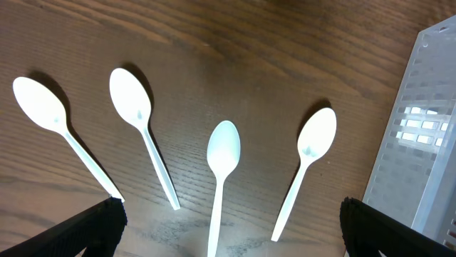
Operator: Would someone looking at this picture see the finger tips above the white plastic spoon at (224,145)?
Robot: No.
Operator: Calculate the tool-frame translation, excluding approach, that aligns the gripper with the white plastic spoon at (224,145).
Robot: Shift 0.6 cm left and 5.9 cm down.
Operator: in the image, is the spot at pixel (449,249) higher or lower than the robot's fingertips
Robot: The spot at pixel (449,249) is lower in the image.
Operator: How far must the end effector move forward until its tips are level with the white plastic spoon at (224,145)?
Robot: Approx. 15.5 cm.
